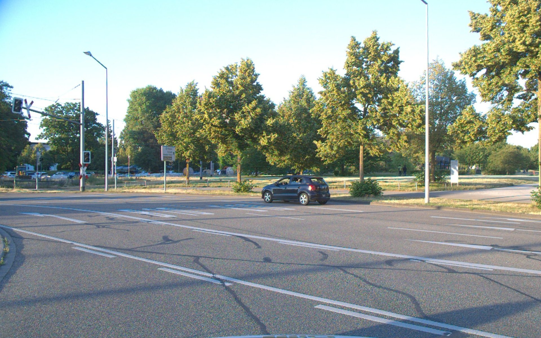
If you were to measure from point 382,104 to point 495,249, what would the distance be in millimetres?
16700

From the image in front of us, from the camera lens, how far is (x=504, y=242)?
1054cm

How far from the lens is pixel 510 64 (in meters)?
20.2

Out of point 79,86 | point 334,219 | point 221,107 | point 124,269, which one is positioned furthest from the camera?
point 79,86

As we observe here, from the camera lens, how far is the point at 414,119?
24.8m

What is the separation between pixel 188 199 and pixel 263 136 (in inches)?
321

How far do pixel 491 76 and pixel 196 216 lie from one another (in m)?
15.4

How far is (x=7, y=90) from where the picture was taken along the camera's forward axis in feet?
192

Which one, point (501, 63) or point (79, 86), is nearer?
point (501, 63)

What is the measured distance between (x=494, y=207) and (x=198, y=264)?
16.0 m

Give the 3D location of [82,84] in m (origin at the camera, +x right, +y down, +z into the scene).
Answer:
(-15.68, -6.33, 37.13)

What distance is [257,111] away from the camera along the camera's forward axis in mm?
31994

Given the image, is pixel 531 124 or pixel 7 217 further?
pixel 531 124

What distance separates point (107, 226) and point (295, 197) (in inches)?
457

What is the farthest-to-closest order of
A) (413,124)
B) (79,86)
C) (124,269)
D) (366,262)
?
(79,86) > (413,124) > (366,262) > (124,269)

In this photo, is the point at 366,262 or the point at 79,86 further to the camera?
the point at 79,86

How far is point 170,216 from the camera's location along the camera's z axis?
1586 cm

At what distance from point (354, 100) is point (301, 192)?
348 inches

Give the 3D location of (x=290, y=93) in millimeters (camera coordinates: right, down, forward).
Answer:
(1343, -6114, 40390)

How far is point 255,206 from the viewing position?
20.8m

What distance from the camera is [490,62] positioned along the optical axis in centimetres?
1949

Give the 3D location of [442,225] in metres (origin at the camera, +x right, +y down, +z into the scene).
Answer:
(5.13, 1.72, 13.92)

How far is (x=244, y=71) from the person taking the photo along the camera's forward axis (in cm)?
3309
